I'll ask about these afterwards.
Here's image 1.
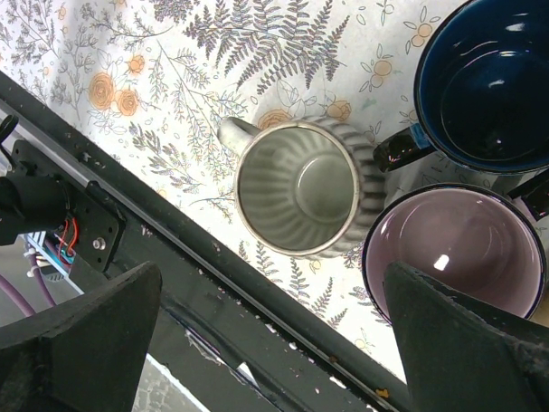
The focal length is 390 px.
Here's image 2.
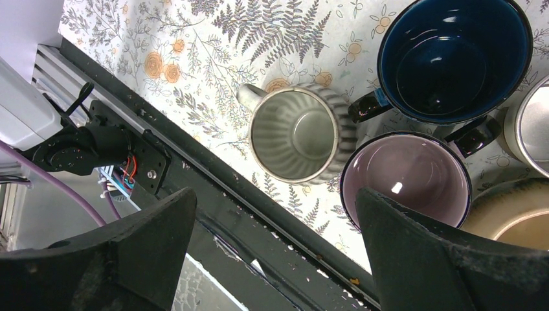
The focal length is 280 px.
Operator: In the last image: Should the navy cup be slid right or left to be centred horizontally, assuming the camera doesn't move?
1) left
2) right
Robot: 1
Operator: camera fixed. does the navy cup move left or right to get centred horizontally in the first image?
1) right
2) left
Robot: 2
